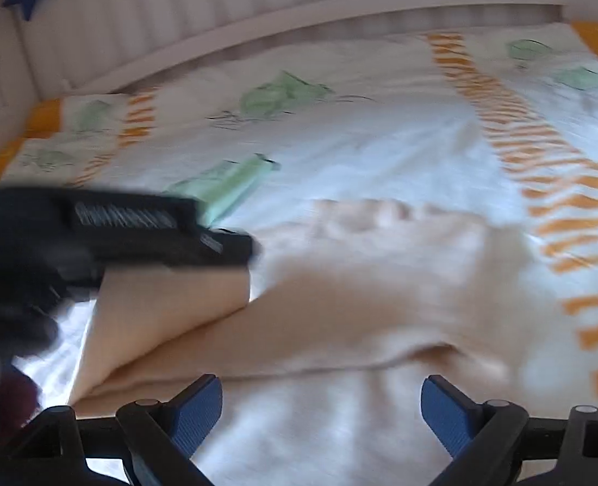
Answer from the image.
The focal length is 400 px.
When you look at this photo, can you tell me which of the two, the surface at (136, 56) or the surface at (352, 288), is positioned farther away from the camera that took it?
The surface at (136, 56).
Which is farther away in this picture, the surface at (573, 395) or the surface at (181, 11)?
The surface at (181, 11).
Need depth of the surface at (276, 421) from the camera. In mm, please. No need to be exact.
Approximately 179 millimetres.
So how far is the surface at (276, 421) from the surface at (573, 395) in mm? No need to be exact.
Approximately 140 millimetres.
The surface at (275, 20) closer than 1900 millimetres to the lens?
Yes.
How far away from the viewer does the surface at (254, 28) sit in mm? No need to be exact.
Approximately 1054 millimetres.
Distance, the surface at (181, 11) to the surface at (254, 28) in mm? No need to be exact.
Approximately 263 millimetres.
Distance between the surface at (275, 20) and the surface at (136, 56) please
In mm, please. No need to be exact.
Approximately 478 millimetres.
